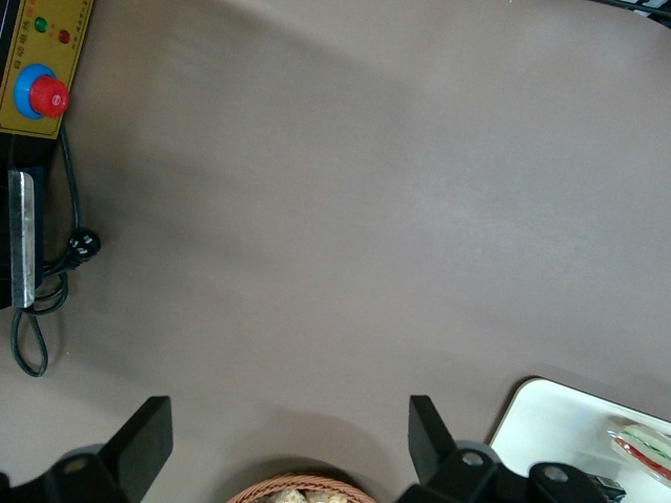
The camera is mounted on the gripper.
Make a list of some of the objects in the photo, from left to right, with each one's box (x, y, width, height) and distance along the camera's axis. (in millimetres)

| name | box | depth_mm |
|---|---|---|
| yellow control box | [0, 0, 93, 138] | 429 |
| brown wicker basket | [228, 474, 148, 29] | 533 |
| white tray | [491, 378, 180, 125] | 546 |

